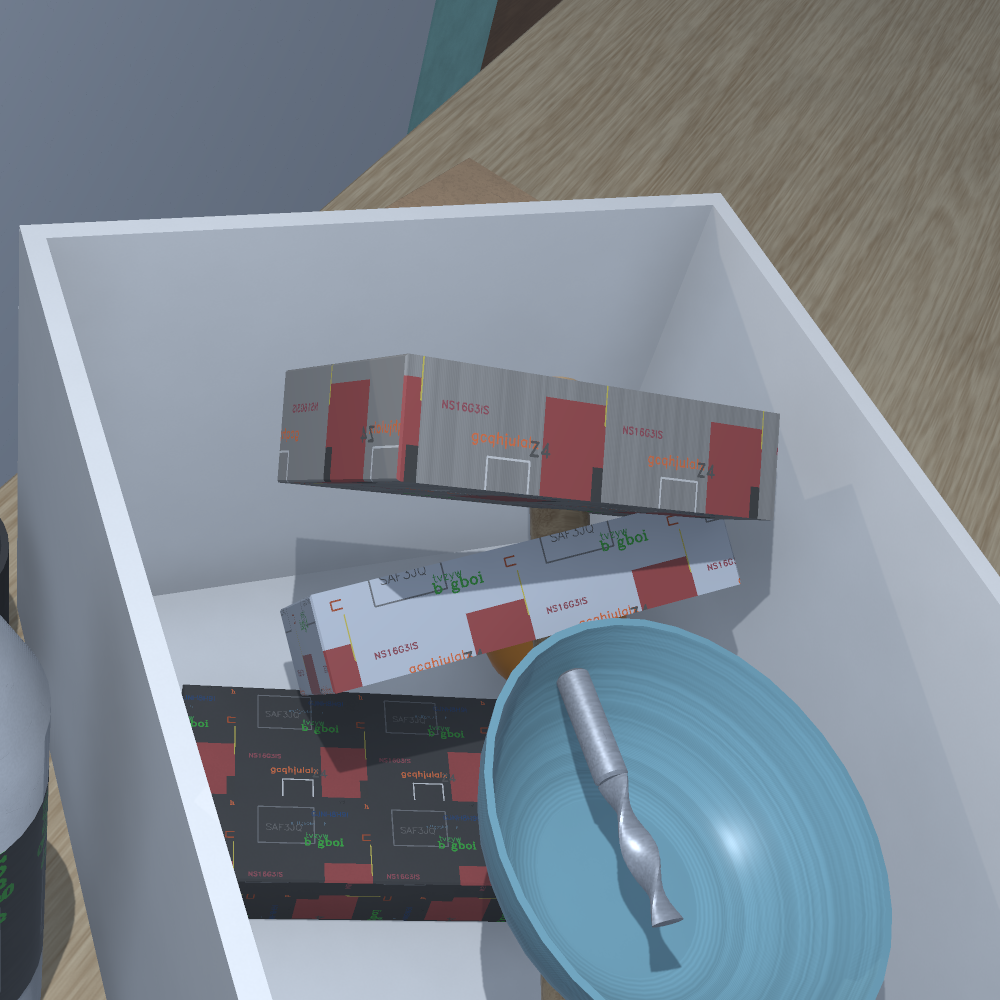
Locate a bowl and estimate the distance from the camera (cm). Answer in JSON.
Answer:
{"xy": [713, 818], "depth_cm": 59.2}

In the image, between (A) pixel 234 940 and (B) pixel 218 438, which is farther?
(B) pixel 218 438

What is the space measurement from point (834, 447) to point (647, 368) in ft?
0.48

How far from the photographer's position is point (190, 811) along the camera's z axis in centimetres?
41.0

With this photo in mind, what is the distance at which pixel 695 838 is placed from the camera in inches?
23.21

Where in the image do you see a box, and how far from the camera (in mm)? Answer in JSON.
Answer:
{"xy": [523, 440], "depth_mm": 525}

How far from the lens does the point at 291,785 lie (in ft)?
2.09

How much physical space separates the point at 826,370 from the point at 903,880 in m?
0.20

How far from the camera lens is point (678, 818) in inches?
23.28

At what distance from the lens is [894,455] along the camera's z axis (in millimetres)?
581

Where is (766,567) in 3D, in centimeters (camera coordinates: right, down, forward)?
(11.6, 2.9, 66.7)

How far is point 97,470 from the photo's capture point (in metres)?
0.48

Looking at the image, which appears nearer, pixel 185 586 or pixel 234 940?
pixel 234 940

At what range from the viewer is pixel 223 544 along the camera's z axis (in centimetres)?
72.0

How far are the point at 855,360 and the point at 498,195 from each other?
0.25 meters

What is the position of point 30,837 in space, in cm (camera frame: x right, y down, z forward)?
(-14.6, 10.5, 47.9)

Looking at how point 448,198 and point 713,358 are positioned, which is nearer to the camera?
point 713,358

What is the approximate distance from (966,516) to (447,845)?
0.43 meters

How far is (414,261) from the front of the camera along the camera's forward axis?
631mm
